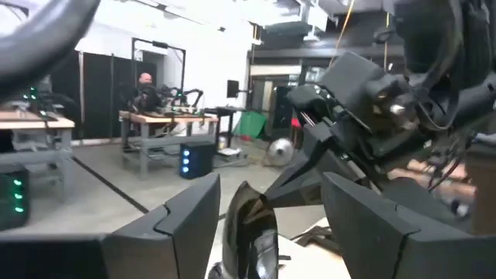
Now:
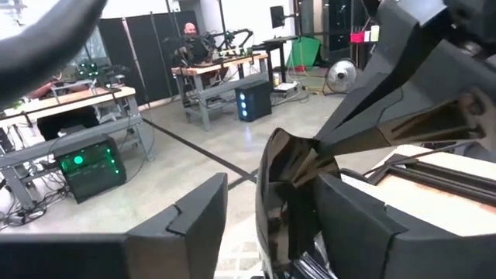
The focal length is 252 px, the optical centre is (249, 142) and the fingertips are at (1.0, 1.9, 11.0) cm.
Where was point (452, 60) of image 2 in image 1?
[332, 160]
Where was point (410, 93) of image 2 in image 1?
[315, 173]
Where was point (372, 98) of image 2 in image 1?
[297, 173]
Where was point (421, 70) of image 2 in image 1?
[319, 162]
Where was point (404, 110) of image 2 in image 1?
[313, 182]
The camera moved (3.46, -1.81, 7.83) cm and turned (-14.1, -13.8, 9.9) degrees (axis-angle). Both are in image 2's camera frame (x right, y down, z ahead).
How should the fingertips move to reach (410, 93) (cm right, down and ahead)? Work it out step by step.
Same point in image 1: (315, 173)
Lens distortion: small, but the shift is too small to rely on once the turn is undone
Estimated depth ≈ 11.8 cm
Right of the camera = (x - centre x) × depth / focal length = (410 - 249) × 11.8 / 252 = 7.5 cm
Down from the camera = (y - centre y) × depth / focal length = (93 - 142) × 11.8 / 252 = -2.3 cm
Offset = (right, down, depth) - fingertips = (7.5, -2.3, 11.8) - (1.0, 1.9, 11.0) = (6.5, -4.2, 0.8) cm
Is that point where the fingertips would close? no
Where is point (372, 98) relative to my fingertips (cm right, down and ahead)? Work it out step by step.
Same point in image 1: (297, 173)
Lens distortion: small
Corrected for the turn = (297, 173) rotated by (14.1, 13.8, -9.9) degrees = (364, 96)
Parallax in x = 364 - 372 = -8 px, too small to triangulate
Estimated depth ≈ 13.5 cm
Right of the camera = (x - centre x) × depth / focal length = (372 - 249) × 13.5 / 252 = 6.6 cm
Down from the camera = (y - centre y) × depth / focal length = (98 - 142) × 13.5 / 252 = -2.4 cm
Offset = (right, down, depth) - fingertips = (6.6, -2.4, 13.5) - (1.0, 1.9, 11.0) = (5.6, -4.3, 2.5) cm
Is that point where the fingertips would close? no
